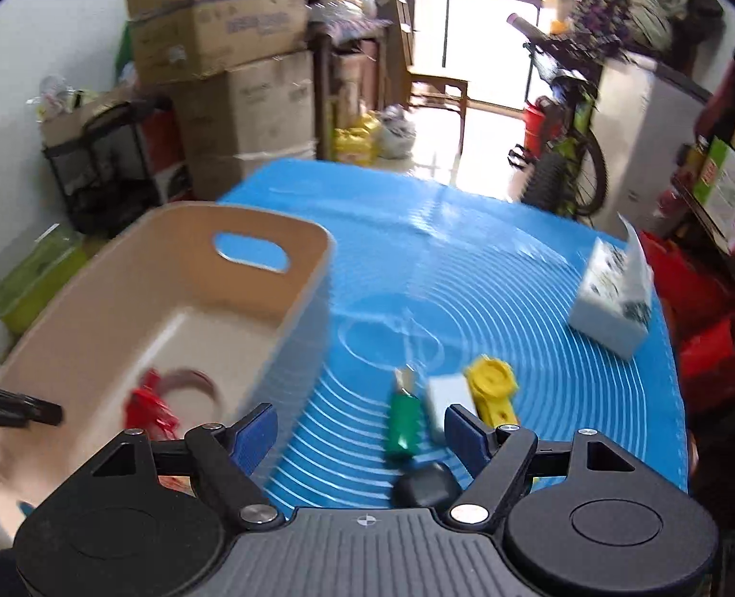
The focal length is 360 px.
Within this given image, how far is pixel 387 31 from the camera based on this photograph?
1509 millimetres

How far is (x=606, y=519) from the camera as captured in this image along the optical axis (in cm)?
4.4

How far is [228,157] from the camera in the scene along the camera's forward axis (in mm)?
924

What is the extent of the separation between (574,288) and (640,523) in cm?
42.3

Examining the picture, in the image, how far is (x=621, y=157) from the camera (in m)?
1.094

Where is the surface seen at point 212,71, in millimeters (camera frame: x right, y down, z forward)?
(-381, -573, 692)

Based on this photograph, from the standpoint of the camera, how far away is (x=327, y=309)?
279 millimetres

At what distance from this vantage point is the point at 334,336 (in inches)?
13.63

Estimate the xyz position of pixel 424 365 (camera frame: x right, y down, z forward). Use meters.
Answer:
(0.053, 0.062, 0.323)

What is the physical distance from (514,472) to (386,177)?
1.894 feet

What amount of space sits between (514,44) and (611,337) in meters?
3.010

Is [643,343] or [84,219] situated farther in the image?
[84,219]

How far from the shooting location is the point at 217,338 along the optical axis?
0.337 meters

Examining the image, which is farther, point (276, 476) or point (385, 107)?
point (385, 107)

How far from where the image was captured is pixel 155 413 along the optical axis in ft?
0.709

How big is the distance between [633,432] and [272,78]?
1.145 meters

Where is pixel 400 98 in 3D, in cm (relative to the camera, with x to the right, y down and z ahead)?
(18.6, -114.3, 179.0)

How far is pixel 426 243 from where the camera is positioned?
0.454 m

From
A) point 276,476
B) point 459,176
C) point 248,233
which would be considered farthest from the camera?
point 459,176

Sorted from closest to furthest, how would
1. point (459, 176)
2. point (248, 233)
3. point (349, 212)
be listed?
point (248, 233) → point (349, 212) → point (459, 176)

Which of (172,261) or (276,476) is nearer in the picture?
(276,476)

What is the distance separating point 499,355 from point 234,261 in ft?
0.908

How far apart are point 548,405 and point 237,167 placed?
3.190ft
